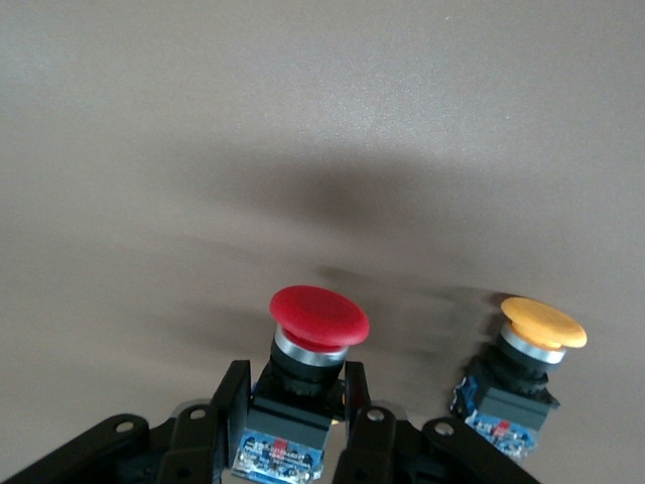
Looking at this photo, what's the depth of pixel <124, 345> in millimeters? 232
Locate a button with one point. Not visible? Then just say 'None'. <307, 353>
